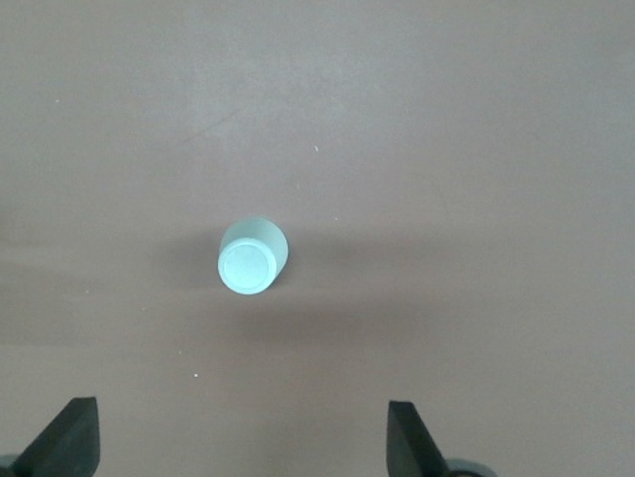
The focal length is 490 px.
How far are the fingers' ends from the light blue cup at pixel (254, 254) (inches)?
=> About 12.1 inches
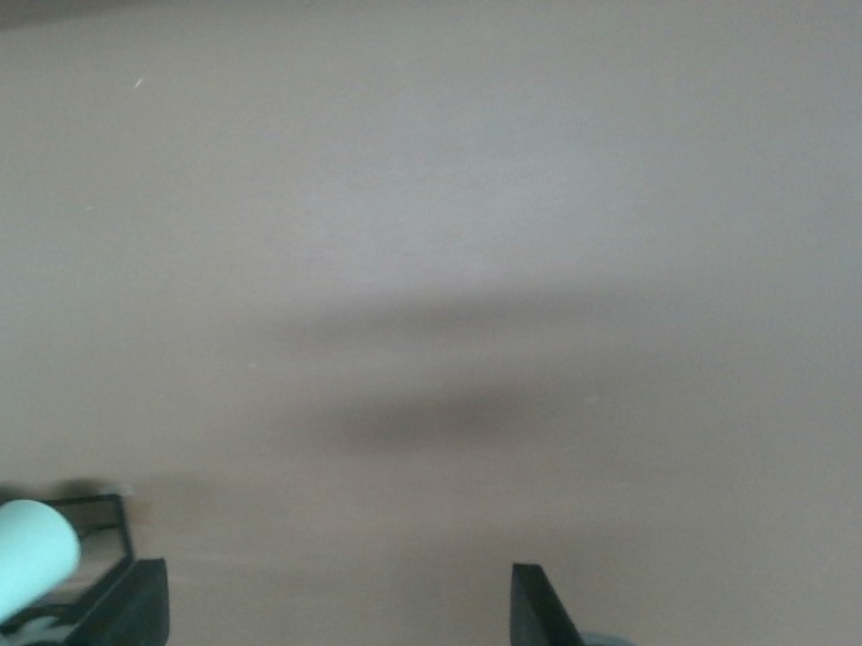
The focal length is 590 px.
How far are the fingers' ends from the light blue cup (inches)?
=> About 14.5 inches
